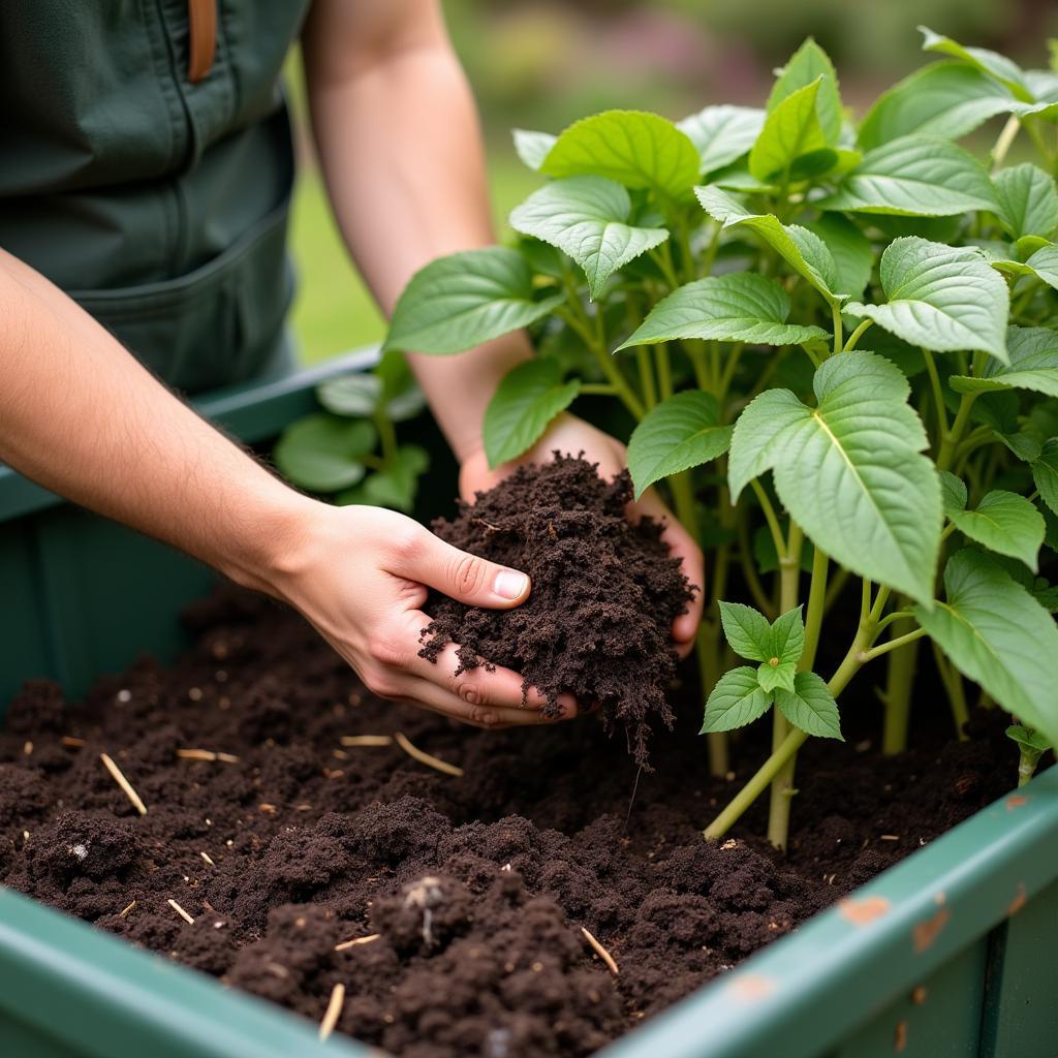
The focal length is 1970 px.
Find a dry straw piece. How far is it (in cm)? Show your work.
Pixel: (426, 756)
Endpoints: (394, 738), (460, 776)
Size in pixels = sqrt((460 - 394)^2 + (776 - 738)^2) = 76 px
Physical size: about 4.7 cm
Depth = focal length * physical size / size in pixels = 1970 * 4.7 / 76 = 121.8 cm
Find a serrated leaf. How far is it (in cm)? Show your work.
Pixel: (850, 469)
Endpoints: (787, 391), (931, 593)
Size in pixels = sqrt((931 - 787)^2 + (593 - 391)^2) = 248 px
Physical size: about 11.7 cm
Depth = focal length * physical size / size in pixels = 1970 * 11.7 / 248 = 92.9 cm
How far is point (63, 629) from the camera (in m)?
1.31
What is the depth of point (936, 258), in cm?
97.5
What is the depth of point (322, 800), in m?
1.15
